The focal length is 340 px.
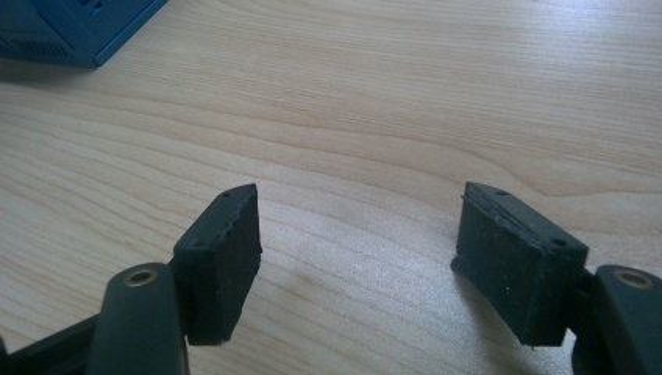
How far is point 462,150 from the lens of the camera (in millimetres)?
127

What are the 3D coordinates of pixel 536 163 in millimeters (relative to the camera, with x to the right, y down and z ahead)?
(71, -8, 117)

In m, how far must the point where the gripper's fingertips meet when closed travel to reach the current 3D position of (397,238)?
0.017

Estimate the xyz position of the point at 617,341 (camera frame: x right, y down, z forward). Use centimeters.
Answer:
(4.2, 2.3, 5.0)

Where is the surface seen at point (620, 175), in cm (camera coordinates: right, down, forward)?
(9.3, -0.4, 10.8)

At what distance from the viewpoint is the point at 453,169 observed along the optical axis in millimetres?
123

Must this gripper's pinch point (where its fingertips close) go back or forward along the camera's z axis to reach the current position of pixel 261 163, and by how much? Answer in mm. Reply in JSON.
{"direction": "forward", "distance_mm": 34}

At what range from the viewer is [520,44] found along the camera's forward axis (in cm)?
14.9

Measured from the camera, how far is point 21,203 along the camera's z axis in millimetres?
170

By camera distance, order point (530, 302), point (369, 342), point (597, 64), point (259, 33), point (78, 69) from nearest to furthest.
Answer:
point (530, 302) → point (369, 342) → point (597, 64) → point (259, 33) → point (78, 69)

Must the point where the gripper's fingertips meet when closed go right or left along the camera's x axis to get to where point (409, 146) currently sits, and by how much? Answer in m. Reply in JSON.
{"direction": "right", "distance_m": 0.022}

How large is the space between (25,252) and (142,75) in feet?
0.384

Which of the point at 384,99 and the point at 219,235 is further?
the point at 384,99

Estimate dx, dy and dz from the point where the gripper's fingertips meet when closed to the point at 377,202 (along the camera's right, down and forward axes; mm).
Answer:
(8, -1, 11)

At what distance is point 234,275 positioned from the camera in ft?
0.254

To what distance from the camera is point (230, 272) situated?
0.074 meters

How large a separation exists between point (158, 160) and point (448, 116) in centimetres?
13.5

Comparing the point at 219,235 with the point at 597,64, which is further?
the point at 597,64

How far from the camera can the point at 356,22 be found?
18.6 centimetres

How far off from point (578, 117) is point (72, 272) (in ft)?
0.676

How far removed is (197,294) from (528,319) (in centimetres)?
6.6

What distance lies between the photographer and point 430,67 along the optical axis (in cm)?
15.4

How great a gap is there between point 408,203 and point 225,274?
71 millimetres

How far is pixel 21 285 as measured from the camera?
0.141m

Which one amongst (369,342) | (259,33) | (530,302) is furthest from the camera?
(259,33)

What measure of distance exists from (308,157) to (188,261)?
0.273 feet

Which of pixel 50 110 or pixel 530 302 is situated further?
pixel 50 110
